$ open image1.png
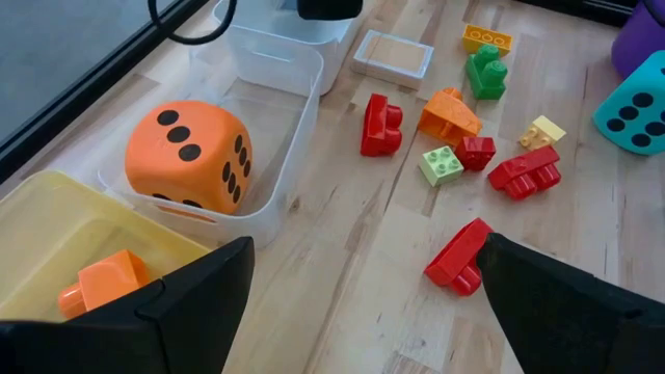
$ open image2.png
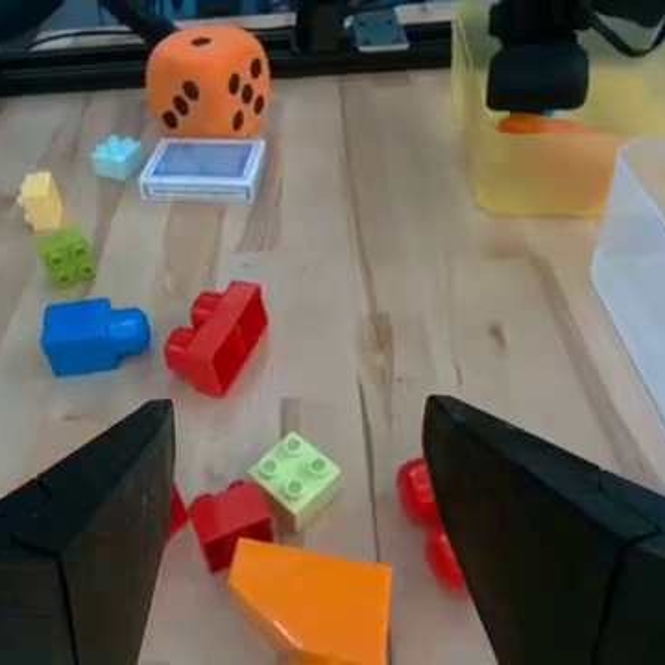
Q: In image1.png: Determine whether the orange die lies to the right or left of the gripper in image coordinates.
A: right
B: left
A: B
